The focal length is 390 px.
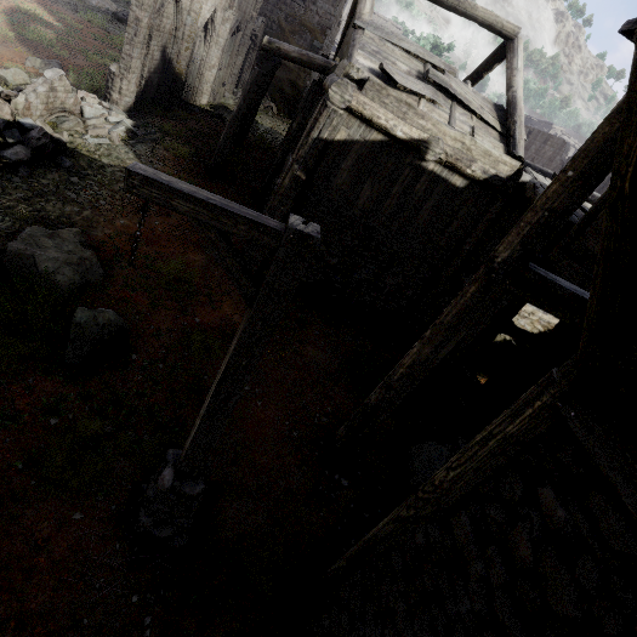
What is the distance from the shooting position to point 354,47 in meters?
8.95

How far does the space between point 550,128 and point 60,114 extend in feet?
230

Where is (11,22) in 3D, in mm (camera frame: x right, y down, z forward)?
(-14256, -13831, 17893)

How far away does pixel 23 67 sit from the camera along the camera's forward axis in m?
15.9

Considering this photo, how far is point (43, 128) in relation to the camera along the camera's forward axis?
10000mm

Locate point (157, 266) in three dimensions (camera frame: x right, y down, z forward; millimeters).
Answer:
(-3811, -1269, 9258)

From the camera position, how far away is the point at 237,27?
21.3 meters

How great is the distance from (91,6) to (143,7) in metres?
20.9

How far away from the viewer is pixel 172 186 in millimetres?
2920

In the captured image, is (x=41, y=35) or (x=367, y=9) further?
(x=41, y=35)

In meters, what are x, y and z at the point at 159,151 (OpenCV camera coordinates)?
(-5.57, -5.94, 13.58)

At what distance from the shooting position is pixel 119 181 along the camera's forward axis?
11021 millimetres

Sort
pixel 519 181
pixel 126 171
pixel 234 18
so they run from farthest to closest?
pixel 234 18
pixel 519 181
pixel 126 171

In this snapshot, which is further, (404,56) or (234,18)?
(234,18)

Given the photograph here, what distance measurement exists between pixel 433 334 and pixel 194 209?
151 inches

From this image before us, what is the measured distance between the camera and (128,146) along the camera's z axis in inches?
500

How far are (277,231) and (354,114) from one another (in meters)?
7.03

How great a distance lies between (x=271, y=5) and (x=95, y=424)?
1165 inches

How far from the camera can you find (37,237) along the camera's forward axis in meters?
7.89

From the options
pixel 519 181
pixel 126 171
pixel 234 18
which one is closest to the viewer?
pixel 126 171

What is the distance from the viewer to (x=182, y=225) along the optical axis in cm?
1092

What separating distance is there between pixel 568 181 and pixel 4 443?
781cm

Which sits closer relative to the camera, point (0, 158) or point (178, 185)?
point (178, 185)
